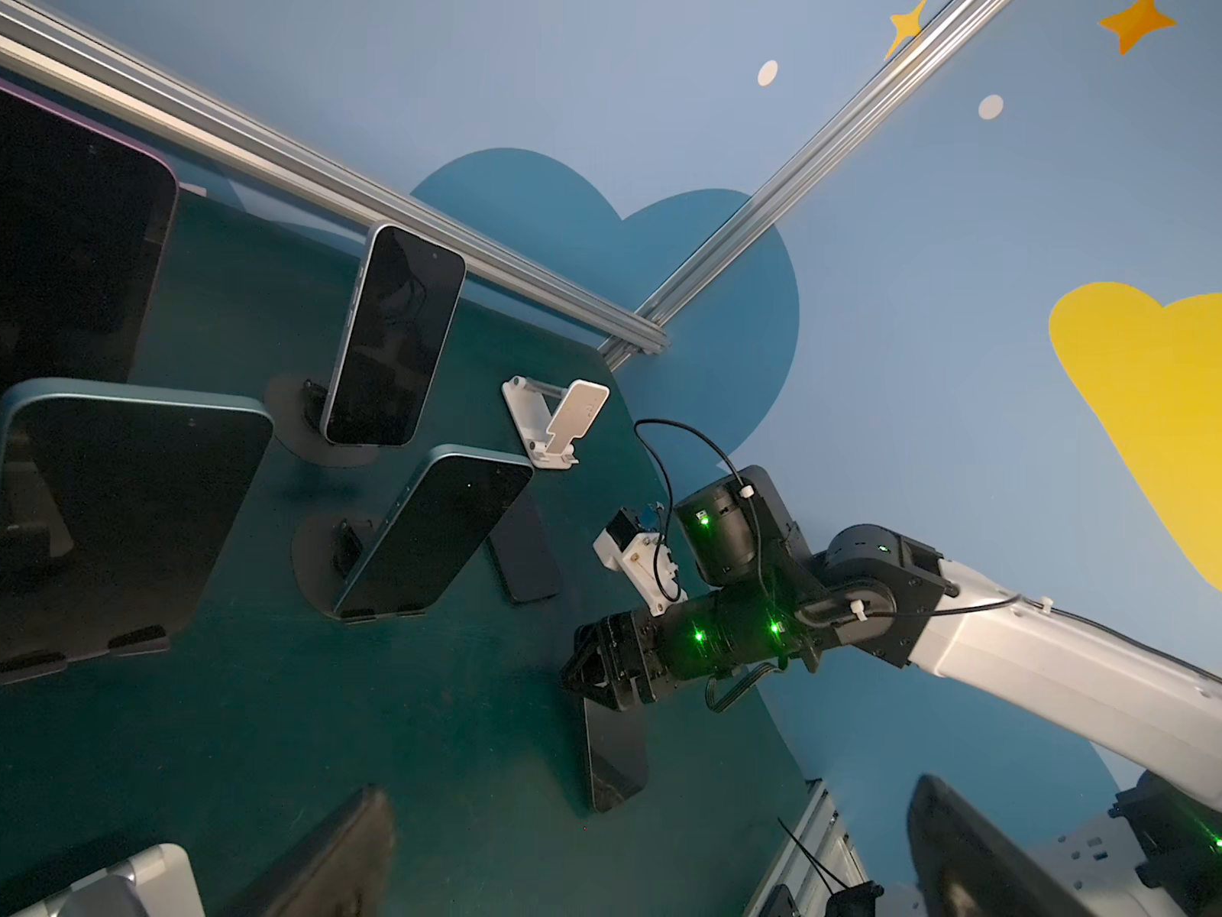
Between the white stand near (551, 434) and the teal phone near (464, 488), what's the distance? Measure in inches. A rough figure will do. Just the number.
12

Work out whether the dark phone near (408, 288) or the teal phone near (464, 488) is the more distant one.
dark phone

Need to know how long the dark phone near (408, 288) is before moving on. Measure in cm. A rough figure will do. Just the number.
14

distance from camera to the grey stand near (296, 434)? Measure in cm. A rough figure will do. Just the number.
38

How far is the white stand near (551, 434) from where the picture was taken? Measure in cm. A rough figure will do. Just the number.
59

